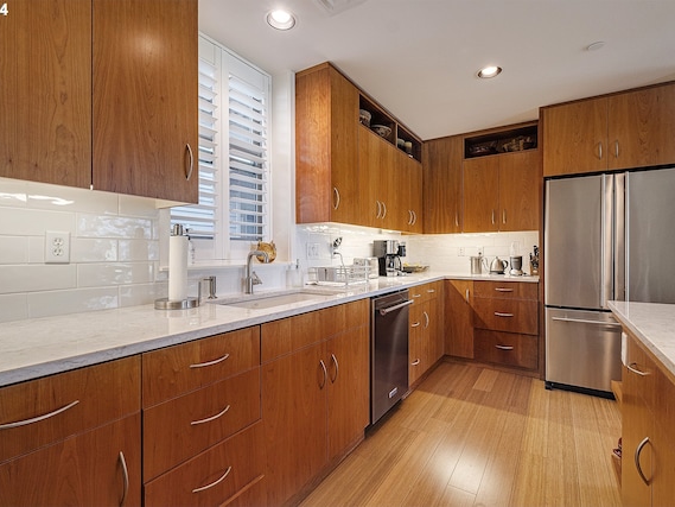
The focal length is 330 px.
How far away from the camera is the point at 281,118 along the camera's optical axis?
2407 mm

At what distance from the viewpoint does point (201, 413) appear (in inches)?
43.0

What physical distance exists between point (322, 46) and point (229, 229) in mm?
1273

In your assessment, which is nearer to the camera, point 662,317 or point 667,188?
point 662,317

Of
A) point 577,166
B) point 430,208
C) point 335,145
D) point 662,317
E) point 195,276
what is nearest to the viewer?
point 662,317

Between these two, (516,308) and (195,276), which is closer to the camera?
(195,276)

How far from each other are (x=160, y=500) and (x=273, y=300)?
1.22m

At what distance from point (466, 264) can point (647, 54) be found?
237cm

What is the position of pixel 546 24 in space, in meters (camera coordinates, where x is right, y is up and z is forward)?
(1.15, 1.26, 1.86)

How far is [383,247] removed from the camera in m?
3.59

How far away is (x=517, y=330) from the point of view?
3.17m

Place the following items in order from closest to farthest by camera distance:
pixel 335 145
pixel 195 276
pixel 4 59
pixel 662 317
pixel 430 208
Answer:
1. pixel 4 59
2. pixel 662 317
3. pixel 195 276
4. pixel 335 145
5. pixel 430 208

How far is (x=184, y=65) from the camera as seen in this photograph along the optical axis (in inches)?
56.7

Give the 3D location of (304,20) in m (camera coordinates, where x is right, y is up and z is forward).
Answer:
(-0.18, 1.26, 1.81)

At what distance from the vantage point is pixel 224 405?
3.83 feet

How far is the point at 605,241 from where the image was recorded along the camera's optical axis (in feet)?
8.76

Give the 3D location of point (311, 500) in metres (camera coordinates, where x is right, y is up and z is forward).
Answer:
(-0.12, -1.16, 1.58)

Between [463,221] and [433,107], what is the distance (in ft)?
4.29

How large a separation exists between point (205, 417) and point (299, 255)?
1.50 metres

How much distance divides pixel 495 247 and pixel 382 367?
2325mm

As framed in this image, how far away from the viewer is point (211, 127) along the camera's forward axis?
201 centimetres

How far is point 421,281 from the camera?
9.35ft
